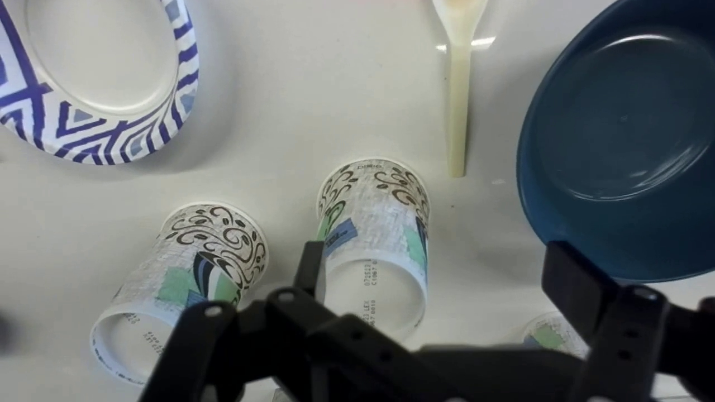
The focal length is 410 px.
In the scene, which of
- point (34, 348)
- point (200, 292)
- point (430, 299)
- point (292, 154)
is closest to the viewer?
point (200, 292)

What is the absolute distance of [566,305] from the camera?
0.143m

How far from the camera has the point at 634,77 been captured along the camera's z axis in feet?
0.859

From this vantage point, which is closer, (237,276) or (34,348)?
(237,276)

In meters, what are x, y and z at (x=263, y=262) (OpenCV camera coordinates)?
(-0.078, 0.047, 0.332)

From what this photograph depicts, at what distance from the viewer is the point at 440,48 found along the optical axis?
263 millimetres

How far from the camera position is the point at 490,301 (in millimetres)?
350

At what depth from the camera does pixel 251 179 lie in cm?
30.9

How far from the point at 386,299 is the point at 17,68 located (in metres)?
0.281

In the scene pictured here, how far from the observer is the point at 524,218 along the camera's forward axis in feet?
1.030

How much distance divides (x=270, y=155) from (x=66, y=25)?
0.152 meters

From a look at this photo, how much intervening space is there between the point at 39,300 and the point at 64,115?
7.73 inches

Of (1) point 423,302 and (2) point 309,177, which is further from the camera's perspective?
(2) point 309,177

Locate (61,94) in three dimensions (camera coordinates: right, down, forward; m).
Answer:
(-0.206, -0.076, 0.282)

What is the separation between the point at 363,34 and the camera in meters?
0.261

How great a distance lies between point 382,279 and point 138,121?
7.95 inches

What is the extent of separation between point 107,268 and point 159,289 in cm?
15.3

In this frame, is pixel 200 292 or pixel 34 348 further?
pixel 34 348

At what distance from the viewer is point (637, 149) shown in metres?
0.281

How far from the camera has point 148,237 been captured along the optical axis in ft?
1.102

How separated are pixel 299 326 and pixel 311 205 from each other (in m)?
0.218

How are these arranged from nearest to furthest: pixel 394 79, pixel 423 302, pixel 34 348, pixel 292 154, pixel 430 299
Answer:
pixel 423 302
pixel 394 79
pixel 292 154
pixel 430 299
pixel 34 348

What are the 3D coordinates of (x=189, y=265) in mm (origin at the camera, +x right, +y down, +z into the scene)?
(-108, 39, 258)
